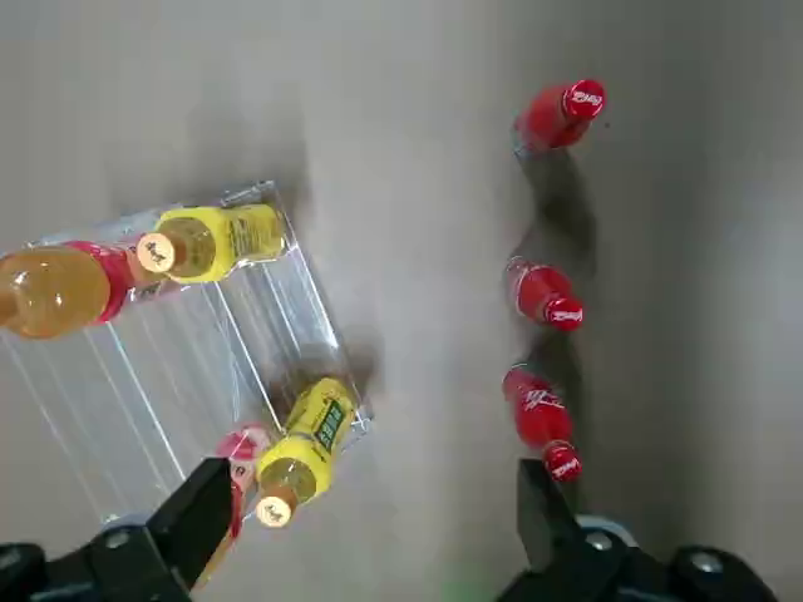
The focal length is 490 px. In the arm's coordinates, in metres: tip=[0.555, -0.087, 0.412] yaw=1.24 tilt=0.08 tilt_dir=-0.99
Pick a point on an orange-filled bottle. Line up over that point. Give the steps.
Orange-filled bottle: pixel (59, 289)
Where the gripper would land: (419, 284)
Offset right in the picture ≈ -0.234 m
Offset up in the picture ≈ 0.033 m
Picture right, in the arm's axes = (cos(yaw), sin(yaw)) = (cos(1.24), sin(1.24)) = (0.325, 0.946)
Picture up, in the arm's axes = (-sin(yaw), cos(yaw)) = (-0.946, 0.325)
Move = offset right * picture right + offset up * picture up = -0.234 * (0.325, 0.946) + 0.033 * (-0.946, 0.325) = (-0.107, -0.211) m
New position = tip + move = (0.555, -0.087) + (-0.107, -0.211) = (0.448, -0.298) m
Length of the move = sqrt((-0.107)^2 + (-0.211)^2) = 0.237 m
Already lined up (within 0.02 m)? 0.237 >= 0.02, so no
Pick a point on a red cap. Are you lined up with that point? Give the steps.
Red cap: pixel (584, 97)
Where the gripper would land: (419, 284)
Offset right in the picture ≈ 0.122 m
Offset up in the picture ≈ 0.159 m
Picture right, in the arm's axes = (cos(yaw), sin(yaw)) = (cos(1.24), sin(1.24)) = (0.325, 0.946)
Picture up, in the arm's axes = (-sin(yaw), cos(yaw)) = (-0.946, 0.325)
Move = offset right * picture right + offset up * picture up = 0.122 * (0.325, 0.946) + 0.159 * (-0.946, 0.325) = (-0.111, 0.167) m
New position = tip + move = (0.555, -0.087) + (-0.111, 0.167) = (0.444, 0.080) m
Length of the move = sqrt((-0.111)^2 + 0.167^2) = 0.201 m
Lined up (within 0.02 m)? 0.201 >= 0.02, so no
